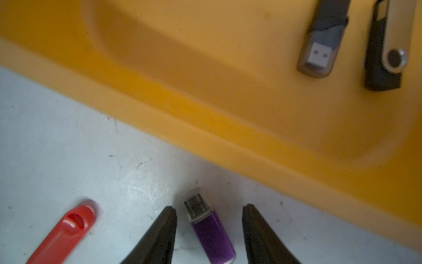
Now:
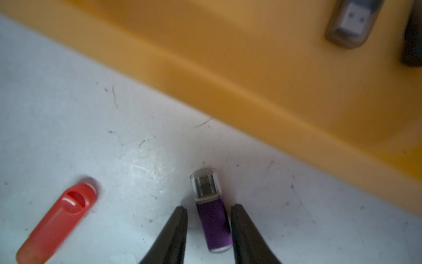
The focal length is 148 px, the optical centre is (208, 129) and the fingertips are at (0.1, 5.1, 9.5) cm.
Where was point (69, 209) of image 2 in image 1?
[69, 232]
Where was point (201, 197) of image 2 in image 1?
[194, 217]
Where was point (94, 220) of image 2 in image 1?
[92, 243]
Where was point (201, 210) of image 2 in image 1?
[197, 228]
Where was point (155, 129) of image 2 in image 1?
[151, 152]
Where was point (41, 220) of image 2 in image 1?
[41, 244]
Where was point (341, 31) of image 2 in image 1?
[309, 65]
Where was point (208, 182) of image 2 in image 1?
[197, 201]
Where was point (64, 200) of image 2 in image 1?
[65, 222]
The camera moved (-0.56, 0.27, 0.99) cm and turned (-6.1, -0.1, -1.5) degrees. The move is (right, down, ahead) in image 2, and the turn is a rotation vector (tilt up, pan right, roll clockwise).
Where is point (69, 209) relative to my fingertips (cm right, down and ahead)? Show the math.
Same point in image 1: (69, 232)
Lens distortion: small
Without the rotation = (69, 232) rotated by (6.1, 0.1, 1.5) degrees = (76, 207)
Shift in x = 76 - 69 = 7 px, too small to triangulate
Depth by eye ~ 8.8 cm
Right of the camera ~ -8.3 cm
Down from the camera ~ 4.5 cm
From the fingertips = (right, down, depth) - fingertips = (-8.3, 4.5, 8.8) - (0.1, 5.1, 9.5) = (-8.4, -0.6, -0.7) cm
Between the fingers? no
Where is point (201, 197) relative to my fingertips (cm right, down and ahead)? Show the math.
Same point in image 1: (194, 217)
Lens distortion: small
Without the rotation = (194, 217) rotated by (6.1, 0.1, 1.5) degrees = (193, 196)
Shift in x = 193 - 201 = -8 px, too small to triangulate
Depth by eye ~ 8.8 cm
Right of the camera ~ -0.4 cm
Down from the camera ~ 3.7 cm
From the fingertips = (right, down, depth) - fingertips = (-0.4, 3.7, 8.8) - (0.1, 5.1, 9.5) = (-0.5, -1.4, -0.7) cm
Between the fingers? maybe
